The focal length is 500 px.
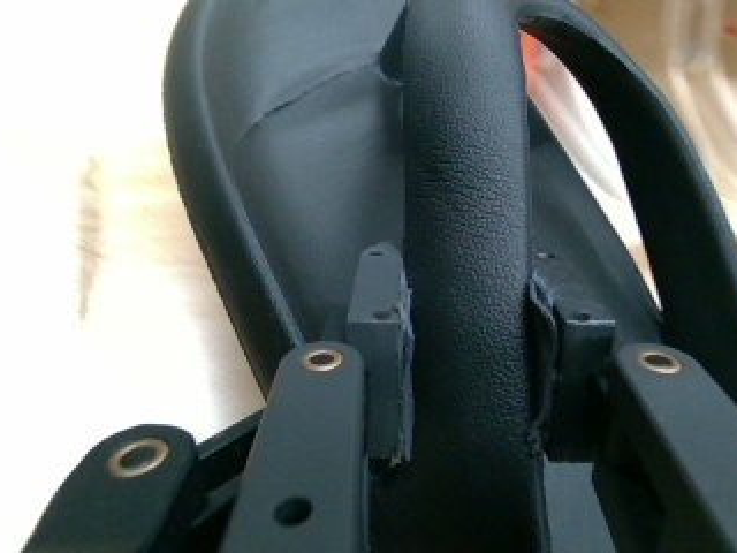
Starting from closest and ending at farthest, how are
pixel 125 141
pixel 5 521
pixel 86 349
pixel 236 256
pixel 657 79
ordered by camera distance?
pixel 236 256, pixel 5 521, pixel 86 349, pixel 125 141, pixel 657 79

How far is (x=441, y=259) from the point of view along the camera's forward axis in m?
0.084

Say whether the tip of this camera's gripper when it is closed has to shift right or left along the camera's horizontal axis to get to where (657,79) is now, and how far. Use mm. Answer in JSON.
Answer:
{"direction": "right", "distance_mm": 131}

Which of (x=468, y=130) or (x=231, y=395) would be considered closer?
(x=468, y=130)

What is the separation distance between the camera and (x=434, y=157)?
0.085m

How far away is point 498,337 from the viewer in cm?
8.1

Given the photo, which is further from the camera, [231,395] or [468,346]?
[231,395]

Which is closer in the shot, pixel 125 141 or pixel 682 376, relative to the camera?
pixel 682 376

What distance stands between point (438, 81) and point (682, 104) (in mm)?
227

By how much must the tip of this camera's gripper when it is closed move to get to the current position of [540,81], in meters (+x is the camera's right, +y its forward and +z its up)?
(0.061, 0.116, 0.093)

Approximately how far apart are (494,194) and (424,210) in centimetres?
1.2

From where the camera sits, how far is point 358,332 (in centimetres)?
7.5

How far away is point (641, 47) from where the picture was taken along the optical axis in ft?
0.798

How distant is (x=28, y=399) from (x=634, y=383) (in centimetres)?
18.7

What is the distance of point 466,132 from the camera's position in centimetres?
8.3

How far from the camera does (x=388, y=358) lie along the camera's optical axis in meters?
0.075

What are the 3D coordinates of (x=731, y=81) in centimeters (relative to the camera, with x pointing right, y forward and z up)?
(19.6, 25.4, 10.6)

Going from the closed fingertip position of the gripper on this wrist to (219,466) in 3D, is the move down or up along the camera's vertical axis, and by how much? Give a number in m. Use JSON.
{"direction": "down", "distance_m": 0.023}

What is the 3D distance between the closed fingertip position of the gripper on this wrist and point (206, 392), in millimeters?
118

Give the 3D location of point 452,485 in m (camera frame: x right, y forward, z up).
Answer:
(0.014, 0.081, -0.034)

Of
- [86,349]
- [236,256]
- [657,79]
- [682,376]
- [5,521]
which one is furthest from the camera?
[657,79]

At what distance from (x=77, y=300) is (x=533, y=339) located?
174mm

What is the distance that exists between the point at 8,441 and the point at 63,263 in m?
0.064

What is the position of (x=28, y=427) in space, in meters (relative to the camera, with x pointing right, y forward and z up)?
(-0.111, 0.172, -0.049)

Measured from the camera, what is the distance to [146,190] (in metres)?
0.217

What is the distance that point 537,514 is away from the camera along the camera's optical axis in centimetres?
7.9
